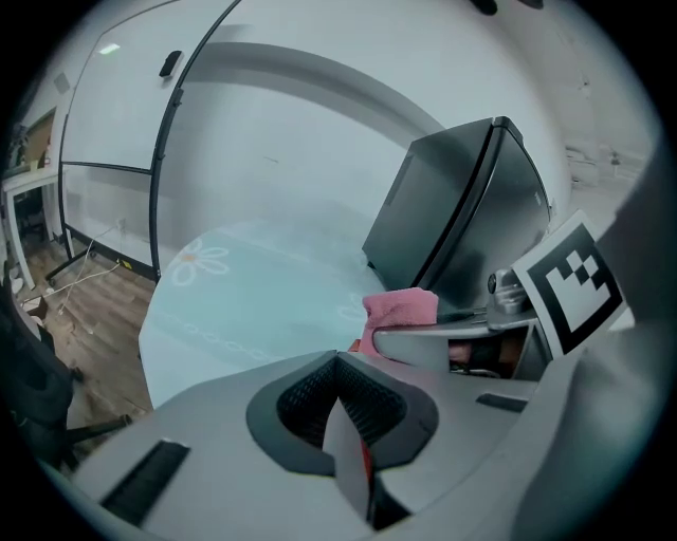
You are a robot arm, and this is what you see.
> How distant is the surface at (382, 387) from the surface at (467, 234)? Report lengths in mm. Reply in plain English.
Measured point to point, the surface at (467, 234) and the surface at (382, 387) are 310 millimetres apart.
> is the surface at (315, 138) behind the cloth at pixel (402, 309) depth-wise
yes
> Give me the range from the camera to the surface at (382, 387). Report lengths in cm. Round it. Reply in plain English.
In this image, the depth of the surface at (382, 387) is roughly 6 centimetres.
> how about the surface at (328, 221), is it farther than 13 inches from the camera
yes
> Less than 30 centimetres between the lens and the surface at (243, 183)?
no
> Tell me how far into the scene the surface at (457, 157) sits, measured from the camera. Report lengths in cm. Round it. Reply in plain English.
The surface at (457, 157) appears at a camera distance of 26 centimetres.
